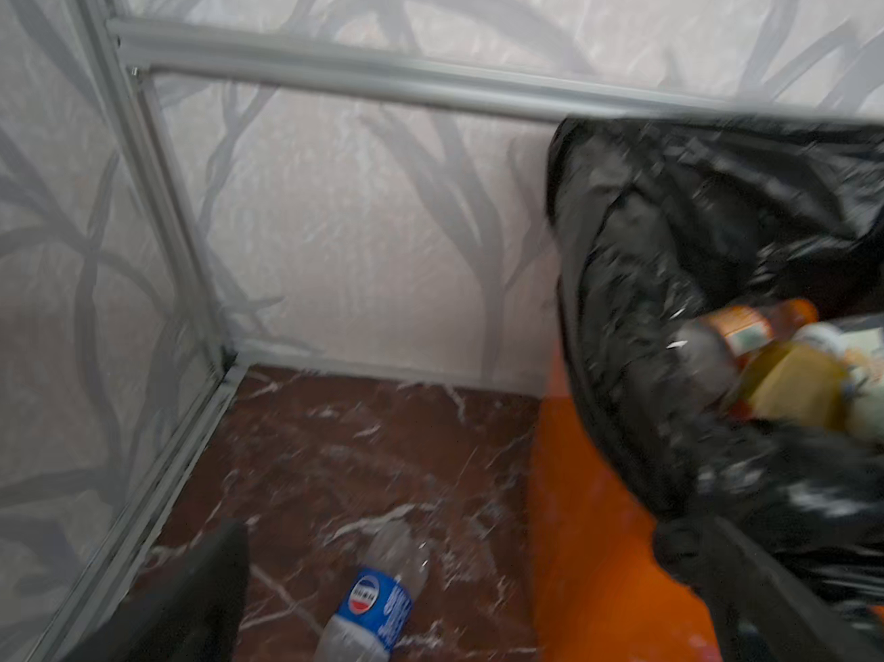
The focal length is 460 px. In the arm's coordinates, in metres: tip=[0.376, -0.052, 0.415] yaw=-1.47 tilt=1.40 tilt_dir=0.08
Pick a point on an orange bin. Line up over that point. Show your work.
Orange bin: at (622, 624)
Spot straight below the gripper: below the image
Offset right in the image ≈ 0.118 m
Offset up in the image ≈ 0.062 m
Image right, in the arm's axes = (cos(yaw), sin(yaw)) = (cos(-1.47), sin(-1.47)) = (0.101, -0.995)
Image up, in the arm's axes = (-sin(yaw), cos(yaw)) = (0.995, 0.101)
Move = offset right × image right + offset up × image up = 0.118 × (0.101, -0.995) + 0.062 × (0.995, 0.101) = (0.074, -0.111) m
Goal = tip + move = (0.376, -0.052) + (0.074, -0.111) = (0.450, -0.163) m
Distance to move = √(0.074² + (-0.111)²) = 0.133 m
Lined up before moving (within 0.02 m)? 0.133 ≥ 0.02, so no
